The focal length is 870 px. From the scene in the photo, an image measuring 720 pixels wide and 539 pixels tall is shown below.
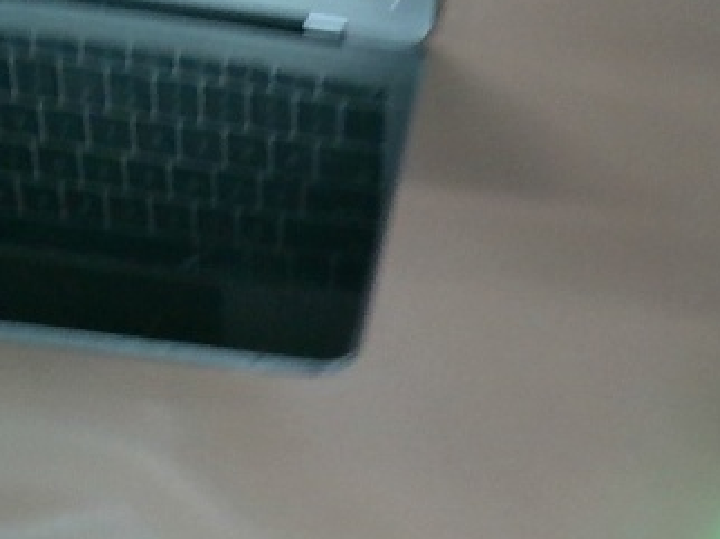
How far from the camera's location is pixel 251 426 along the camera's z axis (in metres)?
0.49

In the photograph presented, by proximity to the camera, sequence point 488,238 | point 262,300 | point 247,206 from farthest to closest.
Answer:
point 488,238, point 247,206, point 262,300

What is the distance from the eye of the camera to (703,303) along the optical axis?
0.40m

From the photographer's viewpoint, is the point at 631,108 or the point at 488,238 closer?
the point at 631,108

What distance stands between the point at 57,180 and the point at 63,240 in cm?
2.6

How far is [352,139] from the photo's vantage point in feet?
1.01

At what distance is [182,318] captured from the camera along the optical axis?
0.27 meters

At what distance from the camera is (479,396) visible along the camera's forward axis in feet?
1.50

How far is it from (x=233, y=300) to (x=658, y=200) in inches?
8.09

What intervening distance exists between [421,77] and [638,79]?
0.292 ft

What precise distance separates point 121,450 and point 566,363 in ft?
0.85

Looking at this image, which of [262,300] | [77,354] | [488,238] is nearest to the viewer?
[262,300]

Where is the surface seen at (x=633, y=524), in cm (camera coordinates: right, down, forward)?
(16.5, 15.5, 50.0)

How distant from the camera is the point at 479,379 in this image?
449mm

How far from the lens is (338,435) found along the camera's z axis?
48.5 centimetres

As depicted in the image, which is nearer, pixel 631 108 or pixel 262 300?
pixel 262 300

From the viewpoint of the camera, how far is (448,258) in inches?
16.12

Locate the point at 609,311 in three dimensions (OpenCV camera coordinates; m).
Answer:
(0.122, 0.021, 0.415)

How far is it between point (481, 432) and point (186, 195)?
9.45 inches

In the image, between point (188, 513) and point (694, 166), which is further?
point (188, 513)

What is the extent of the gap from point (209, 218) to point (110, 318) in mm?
45

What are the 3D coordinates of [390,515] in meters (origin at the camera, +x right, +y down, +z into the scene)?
(0.018, 0.149, 0.519)

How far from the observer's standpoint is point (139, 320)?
275mm
